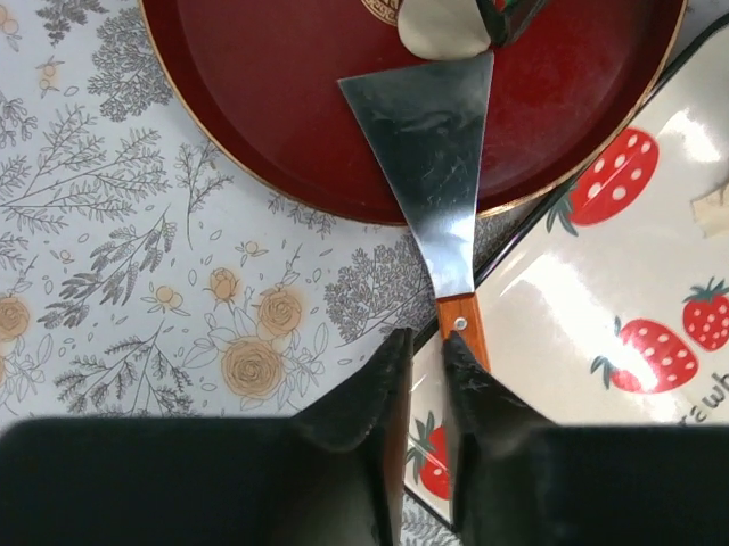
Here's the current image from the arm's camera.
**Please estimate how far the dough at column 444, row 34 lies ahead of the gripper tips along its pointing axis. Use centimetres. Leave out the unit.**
20.6

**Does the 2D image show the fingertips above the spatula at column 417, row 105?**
no

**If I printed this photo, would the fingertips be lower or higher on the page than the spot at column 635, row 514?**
higher

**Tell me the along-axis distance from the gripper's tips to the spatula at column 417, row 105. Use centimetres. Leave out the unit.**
17.3

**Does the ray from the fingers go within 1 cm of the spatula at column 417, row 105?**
no

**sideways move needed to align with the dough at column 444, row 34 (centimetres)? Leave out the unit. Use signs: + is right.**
+0.9

